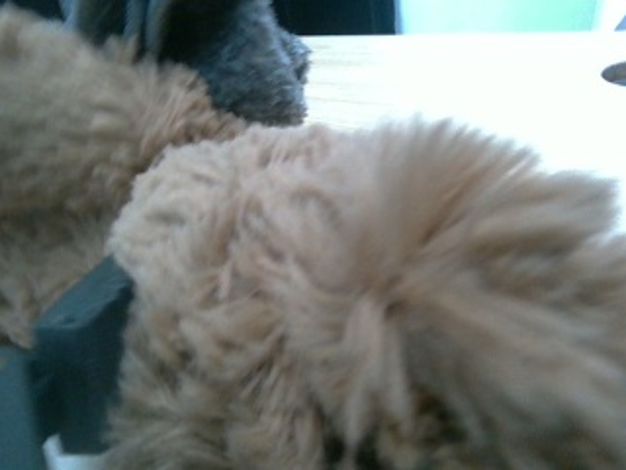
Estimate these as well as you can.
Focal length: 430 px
> Tell me the distance from the viewpoint to the spot at pixel (466, 337). Use cm. Leave out the unit.
6.3
> What depth does the camera see the spot at pixel (452, 94) at in cm? Leave out the unit.
35.0
> Which is farther away in this picture, the spot at pixel (302, 376) or the spot at pixel (45, 241)?
spot at pixel (45, 241)
> How far does the camera sit from the spot at pixel (521, 282) in cm? Leave out the unit.
6.6
